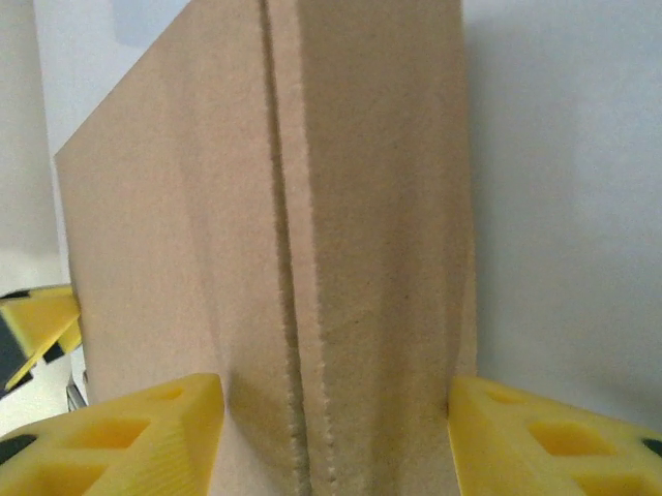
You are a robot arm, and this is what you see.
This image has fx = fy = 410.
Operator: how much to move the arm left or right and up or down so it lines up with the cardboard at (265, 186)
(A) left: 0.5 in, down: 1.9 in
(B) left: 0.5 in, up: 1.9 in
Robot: B
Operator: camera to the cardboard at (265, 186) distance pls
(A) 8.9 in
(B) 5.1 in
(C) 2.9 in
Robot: C
